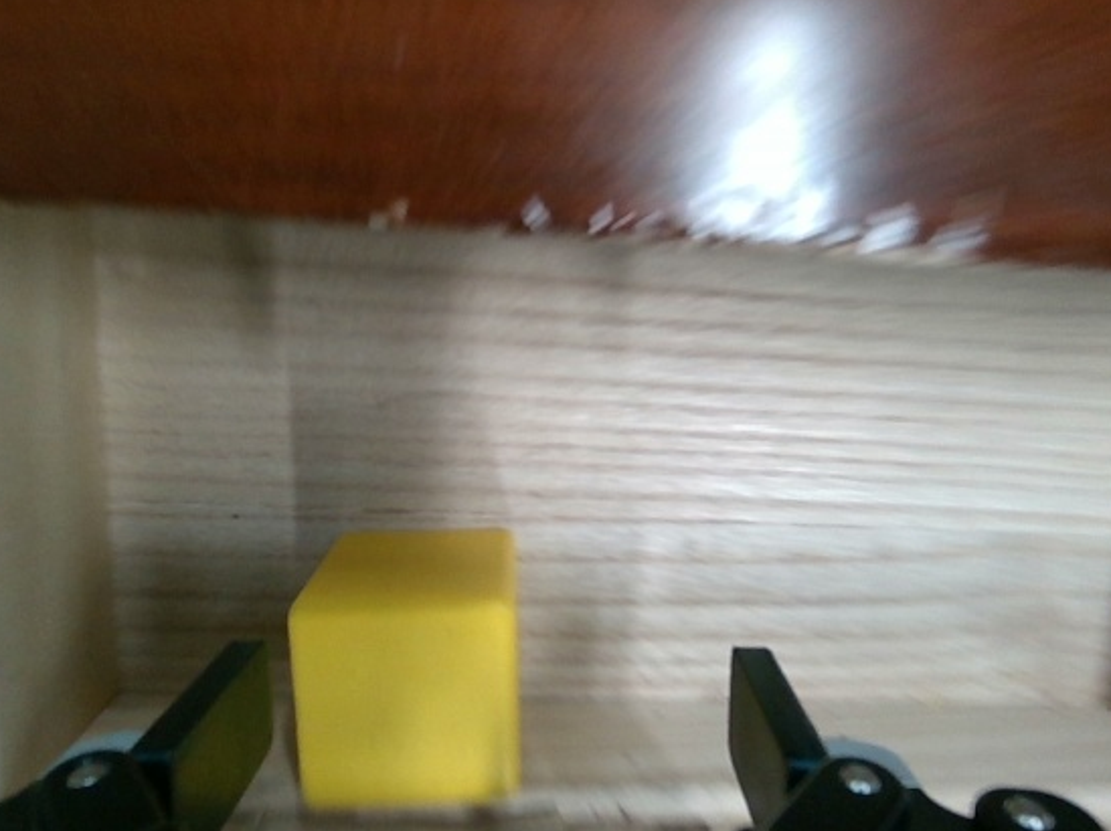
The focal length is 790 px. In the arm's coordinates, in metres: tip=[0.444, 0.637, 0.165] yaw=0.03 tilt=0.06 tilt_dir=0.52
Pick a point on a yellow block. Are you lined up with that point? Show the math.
Yellow block: at (403, 621)
Spot straight below the gripper: (508, 648)
Gap right in the picture ≈ -0.022 m
Gap up in the picture ≈ 0.008 m
Picture right, in the arm's axes = (cos(yaw), sin(yaw)) = (cos(0.03), sin(0.03)) = (1.000, 0.030)
Picture up, in the arm's axes = (-sin(yaw), cos(yaw)) = (-0.030, 1.000)
Move = gap right · picture right + gap up · picture up = -0.022 · (1.000, 0.030) + 0.008 · (-0.030, 1.000) = (-0.022, 0.007) m
Goal = tip + move = (0.444, 0.637) + (-0.022, 0.007) = (0.422, 0.644) m
Length of the move = √((-0.022)² + 0.007²) = 0.023 m
Lined up (within 0.02 m)? 0.023 ≥ 0.02, so no
